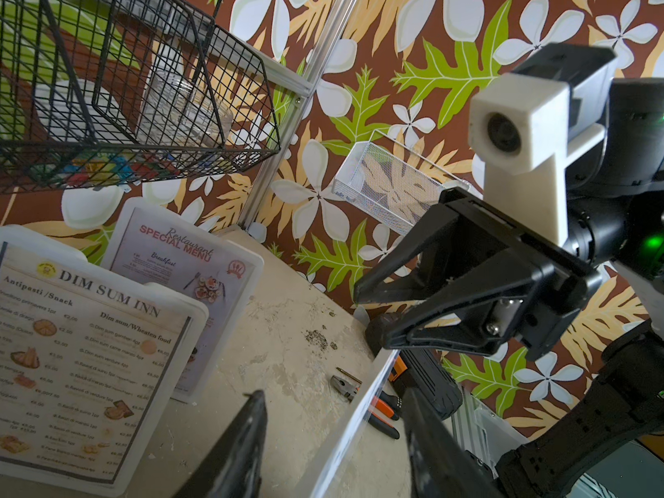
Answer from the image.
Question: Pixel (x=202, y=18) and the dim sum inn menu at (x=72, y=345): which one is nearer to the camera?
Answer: the dim sum inn menu at (x=72, y=345)

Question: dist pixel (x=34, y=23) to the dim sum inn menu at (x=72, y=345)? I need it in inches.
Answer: 10.2 in

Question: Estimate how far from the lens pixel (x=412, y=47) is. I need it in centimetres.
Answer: 60.1 cm

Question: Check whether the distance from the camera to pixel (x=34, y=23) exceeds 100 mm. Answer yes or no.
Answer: yes

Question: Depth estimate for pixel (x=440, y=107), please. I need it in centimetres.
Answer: 61.3 cm

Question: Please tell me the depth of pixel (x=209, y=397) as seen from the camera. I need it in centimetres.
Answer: 41.7 cm

